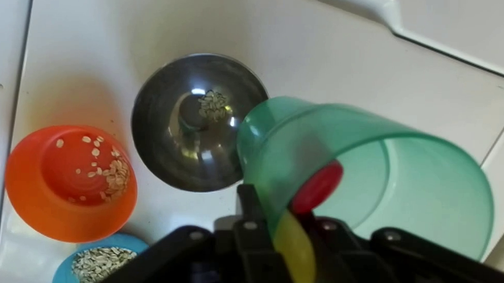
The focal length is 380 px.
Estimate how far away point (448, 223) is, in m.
0.18
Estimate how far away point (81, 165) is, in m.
0.39
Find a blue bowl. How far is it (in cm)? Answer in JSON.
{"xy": [65, 282], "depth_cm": 41.1}
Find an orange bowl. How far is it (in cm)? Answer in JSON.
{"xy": [63, 217], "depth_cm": 38.8}
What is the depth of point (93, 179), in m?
0.39
